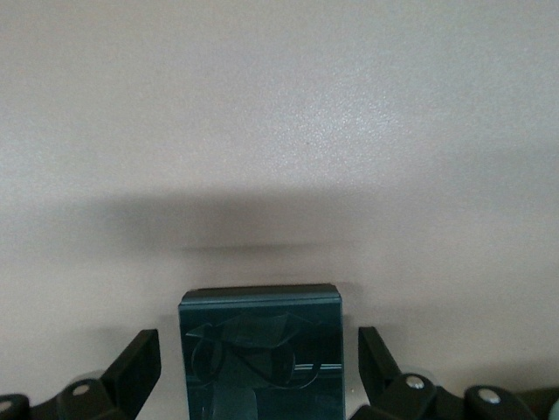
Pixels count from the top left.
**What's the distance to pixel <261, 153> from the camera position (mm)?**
151 mm

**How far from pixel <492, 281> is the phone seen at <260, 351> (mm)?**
111 mm

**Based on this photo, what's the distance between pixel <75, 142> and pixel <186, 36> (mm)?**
68 mm

